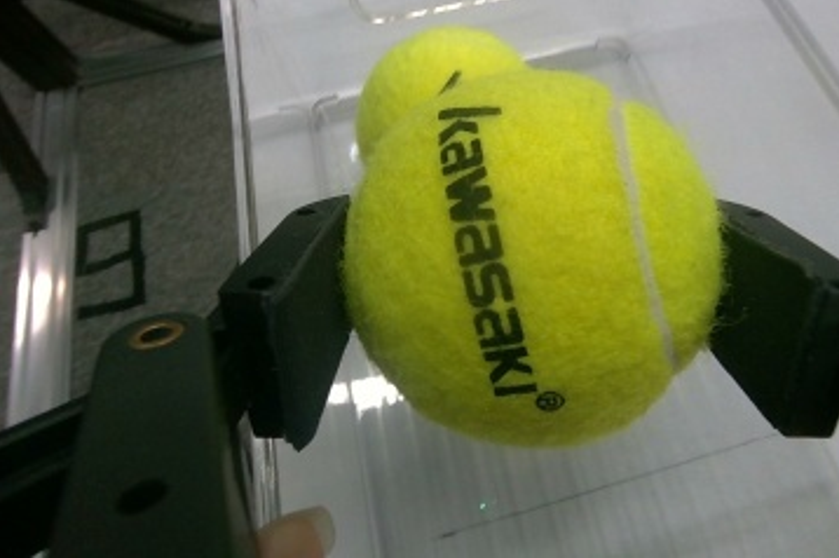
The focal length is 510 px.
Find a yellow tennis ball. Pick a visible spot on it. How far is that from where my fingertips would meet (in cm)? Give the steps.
Where the fingertips would meet: pixel (512, 254), depth ≈ 10.8 cm
Yellow tennis ball: pixel (451, 55), depth ≈ 15.7 cm
Ahead = object depth - fingertip depth = 15.7 - 10.8 = 4.9 cm
Right of the fingertips ≈ -1.7 cm
Down from the fingertips ≈ -6.4 cm
Straight-line distance = √(ahead² + right² + down²) = √(4.9² + (-1.7)² + (-6.4)²) = 8.2 cm
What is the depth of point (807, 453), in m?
0.165
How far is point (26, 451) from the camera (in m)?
0.065
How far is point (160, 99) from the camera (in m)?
1.090
